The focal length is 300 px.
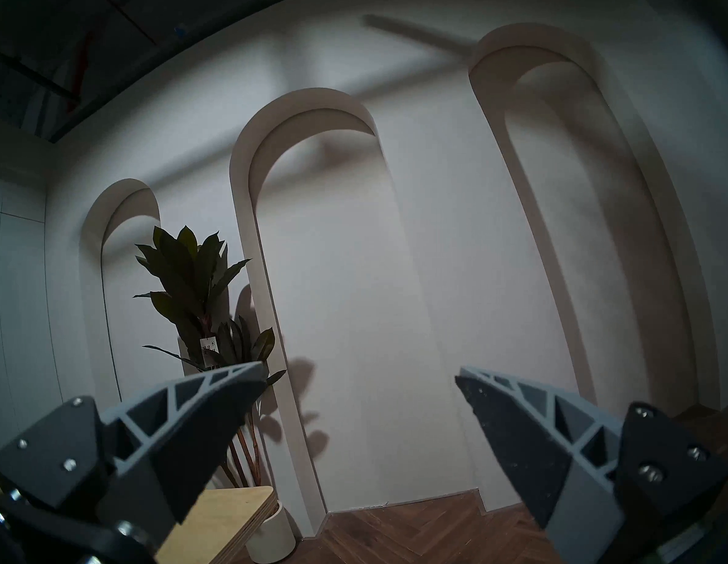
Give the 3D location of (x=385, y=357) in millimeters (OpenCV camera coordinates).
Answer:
(106, 374, 1452)

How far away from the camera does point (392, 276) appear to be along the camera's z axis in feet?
4.862

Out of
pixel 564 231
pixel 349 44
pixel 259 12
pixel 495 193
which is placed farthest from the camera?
pixel 259 12

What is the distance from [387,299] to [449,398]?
55.4cm

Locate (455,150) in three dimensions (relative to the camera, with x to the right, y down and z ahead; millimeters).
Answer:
(411, -591, 1301)

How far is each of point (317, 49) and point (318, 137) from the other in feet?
1.588

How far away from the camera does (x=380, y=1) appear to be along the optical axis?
1.457 metres

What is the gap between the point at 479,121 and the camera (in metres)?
1.292

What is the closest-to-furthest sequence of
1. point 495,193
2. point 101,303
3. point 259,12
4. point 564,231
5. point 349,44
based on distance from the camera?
point 495,193 < point 564,231 < point 349,44 < point 259,12 < point 101,303

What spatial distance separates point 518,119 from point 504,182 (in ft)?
1.685

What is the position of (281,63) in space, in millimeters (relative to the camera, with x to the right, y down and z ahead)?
(-457, -1223, 1523)

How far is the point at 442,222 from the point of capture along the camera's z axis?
4.210ft

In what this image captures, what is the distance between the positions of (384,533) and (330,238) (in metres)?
1.415

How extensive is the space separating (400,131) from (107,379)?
231.6 cm

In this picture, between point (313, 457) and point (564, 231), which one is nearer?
point (564, 231)

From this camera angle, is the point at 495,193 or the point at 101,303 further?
the point at 101,303

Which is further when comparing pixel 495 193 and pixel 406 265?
pixel 406 265

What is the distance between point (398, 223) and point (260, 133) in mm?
960

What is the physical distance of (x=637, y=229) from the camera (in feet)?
4.204

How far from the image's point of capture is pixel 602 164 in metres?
1.345

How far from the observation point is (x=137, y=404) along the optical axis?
0.068 m

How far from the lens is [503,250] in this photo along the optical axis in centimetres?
122.3

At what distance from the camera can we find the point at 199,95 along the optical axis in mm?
1612
